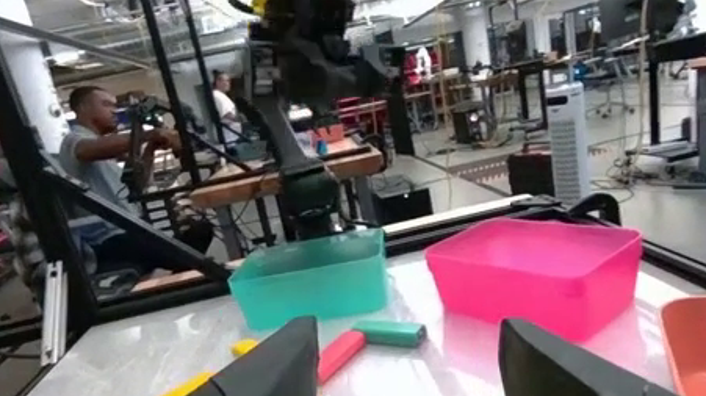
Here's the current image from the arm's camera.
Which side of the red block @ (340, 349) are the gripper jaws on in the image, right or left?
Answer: right
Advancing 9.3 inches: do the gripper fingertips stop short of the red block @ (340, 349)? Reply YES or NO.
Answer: YES.
